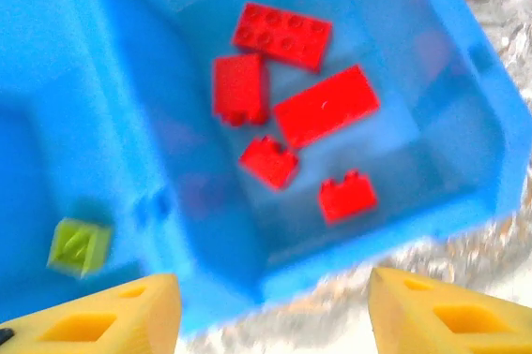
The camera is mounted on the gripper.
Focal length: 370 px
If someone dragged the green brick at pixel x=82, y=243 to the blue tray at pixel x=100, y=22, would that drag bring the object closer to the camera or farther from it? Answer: closer
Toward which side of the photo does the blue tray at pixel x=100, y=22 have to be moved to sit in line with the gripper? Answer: right
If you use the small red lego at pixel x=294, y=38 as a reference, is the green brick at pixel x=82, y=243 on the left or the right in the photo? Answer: left
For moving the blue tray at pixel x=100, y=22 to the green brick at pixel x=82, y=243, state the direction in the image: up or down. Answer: down
